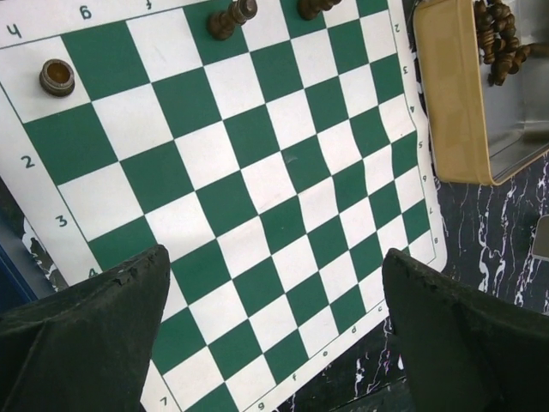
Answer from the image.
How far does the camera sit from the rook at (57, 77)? 7.2 in.
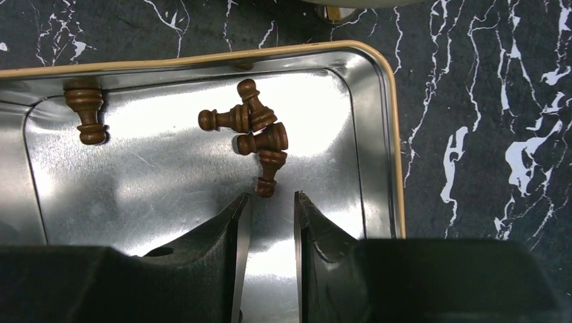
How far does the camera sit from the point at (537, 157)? 8.0 in.
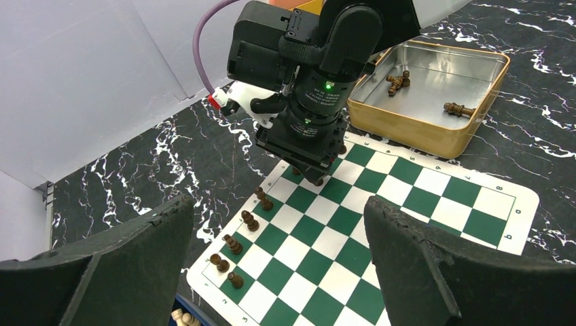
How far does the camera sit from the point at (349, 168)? 17.7 in.
